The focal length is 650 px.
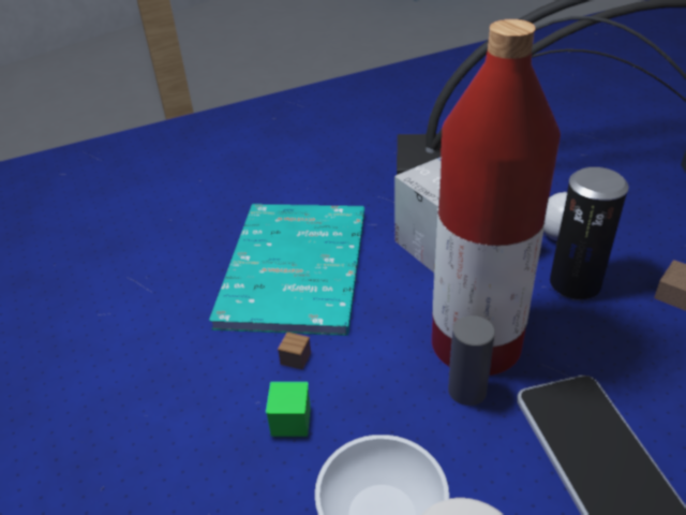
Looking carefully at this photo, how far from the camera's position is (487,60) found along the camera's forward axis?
45.8cm

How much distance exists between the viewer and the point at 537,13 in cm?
71.2

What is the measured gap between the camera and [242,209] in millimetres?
839

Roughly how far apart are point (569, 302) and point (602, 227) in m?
0.098

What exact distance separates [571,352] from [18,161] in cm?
81.6

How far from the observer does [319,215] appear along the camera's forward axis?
31.37 inches

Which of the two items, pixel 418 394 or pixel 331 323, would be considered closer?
pixel 418 394

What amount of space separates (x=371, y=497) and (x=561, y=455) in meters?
0.159

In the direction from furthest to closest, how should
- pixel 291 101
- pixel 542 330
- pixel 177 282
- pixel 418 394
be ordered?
pixel 291 101 > pixel 177 282 > pixel 542 330 > pixel 418 394

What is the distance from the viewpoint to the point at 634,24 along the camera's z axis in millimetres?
1266

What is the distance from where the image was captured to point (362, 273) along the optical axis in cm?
73.0

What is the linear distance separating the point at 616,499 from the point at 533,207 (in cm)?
23.2

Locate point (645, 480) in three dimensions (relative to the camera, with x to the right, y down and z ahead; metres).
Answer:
(0.237, 0.174, 0.509)

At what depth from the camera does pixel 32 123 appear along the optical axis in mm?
2595

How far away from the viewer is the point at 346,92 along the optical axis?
1092 millimetres

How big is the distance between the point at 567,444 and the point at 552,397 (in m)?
0.049

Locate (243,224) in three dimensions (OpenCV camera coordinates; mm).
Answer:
(-124, -41, 814)

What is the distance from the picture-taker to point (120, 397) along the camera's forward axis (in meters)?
0.609

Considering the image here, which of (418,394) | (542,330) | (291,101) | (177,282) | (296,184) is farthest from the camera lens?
(291,101)

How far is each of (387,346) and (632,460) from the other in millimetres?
237

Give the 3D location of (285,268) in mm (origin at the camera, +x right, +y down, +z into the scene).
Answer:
(-64, 12, 721)

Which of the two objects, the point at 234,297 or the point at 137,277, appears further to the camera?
the point at 137,277
